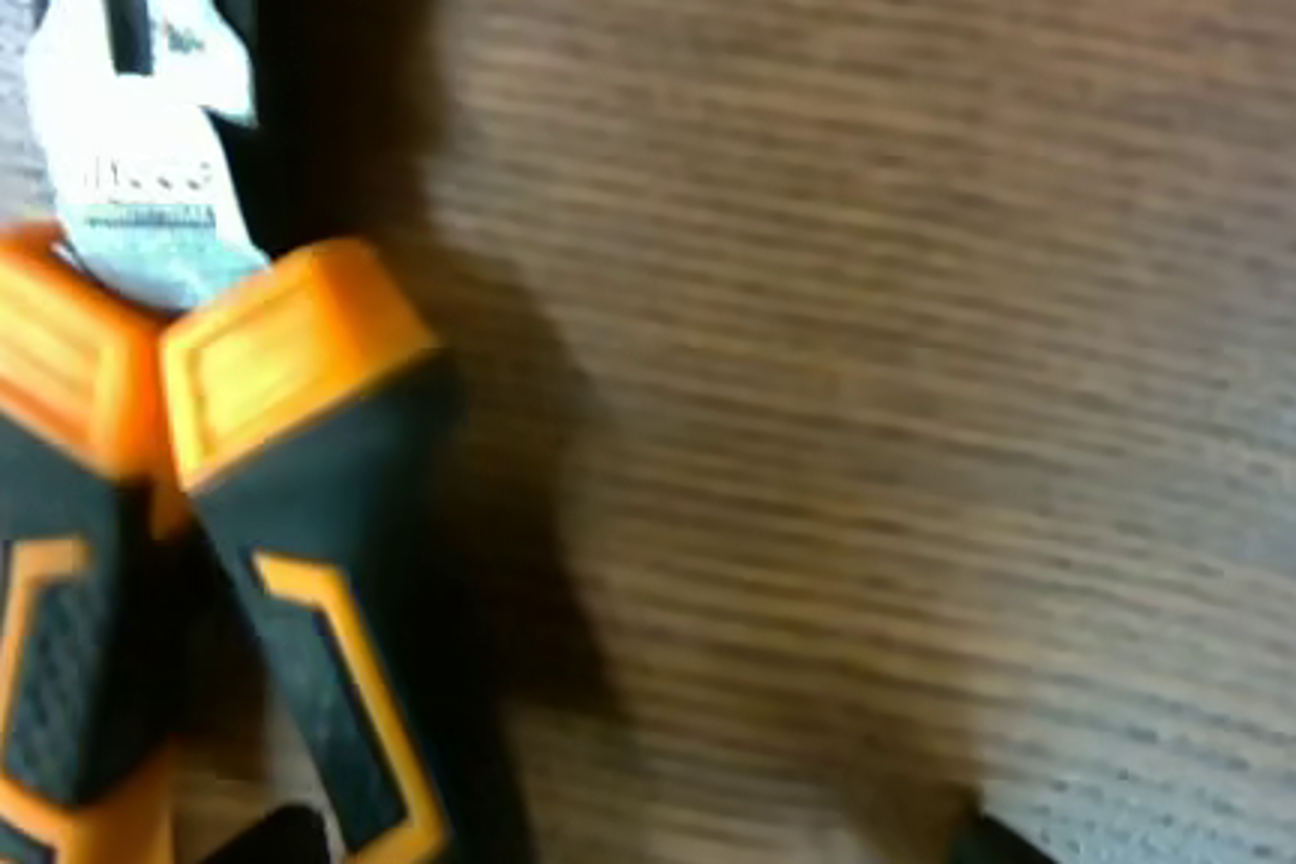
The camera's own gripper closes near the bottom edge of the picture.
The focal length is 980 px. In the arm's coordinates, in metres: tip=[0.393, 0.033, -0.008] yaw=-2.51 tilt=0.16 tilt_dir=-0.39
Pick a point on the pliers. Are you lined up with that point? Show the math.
Pliers: pixel (190, 403)
Spot straight below the gripper: (641, 824)
Gap right in the picture ≈ -0.033 m
Gap up in the picture ≈ 0.046 m
Picture right, in the arm's axes = (cos(yaw), sin(yaw)) = (cos(-2.51), sin(-2.51)) = (-0.807, -0.590)
Picture up, in the arm's axes = (-sin(yaw), cos(yaw)) = (0.590, -0.807)
Move = gap right × picture right + gap up × picture up = -0.033 × (-0.807, -0.590) + 0.046 × (0.590, -0.807) = (0.054, -0.018) m
Goal = tip + move = (0.393, 0.033) + (0.054, -0.018) = (0.447, 0.015) m
Distance to move = √(0.054² + (-0.018)²) = 0.057 m
Lined up (within 0.02 m)? 0.057 ≥ 0.02, so no
